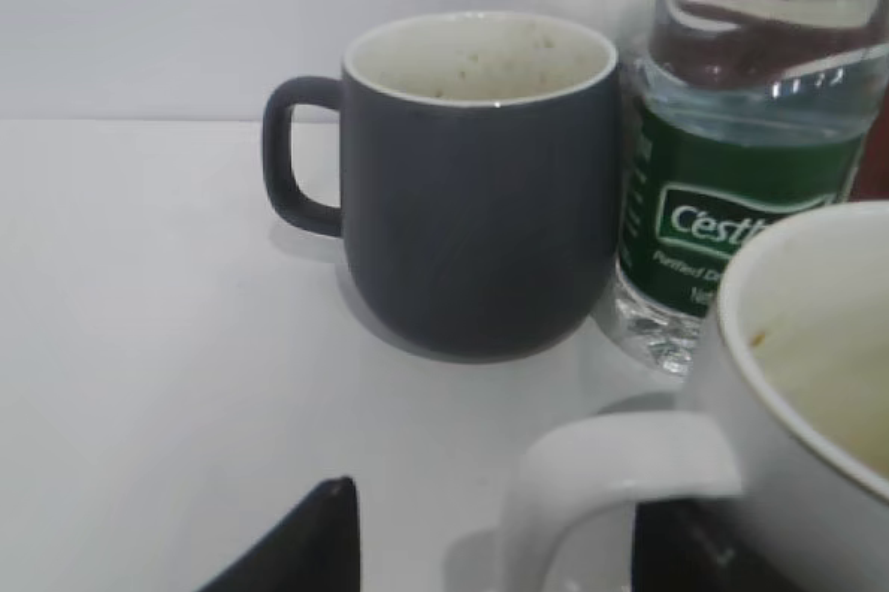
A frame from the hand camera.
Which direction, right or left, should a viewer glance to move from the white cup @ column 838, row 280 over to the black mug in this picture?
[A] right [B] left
B
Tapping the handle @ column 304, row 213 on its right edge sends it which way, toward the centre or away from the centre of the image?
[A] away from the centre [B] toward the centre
A
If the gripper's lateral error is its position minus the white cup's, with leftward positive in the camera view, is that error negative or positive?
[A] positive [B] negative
A
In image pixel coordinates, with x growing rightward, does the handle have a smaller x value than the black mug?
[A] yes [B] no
A
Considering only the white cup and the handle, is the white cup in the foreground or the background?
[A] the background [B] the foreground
B
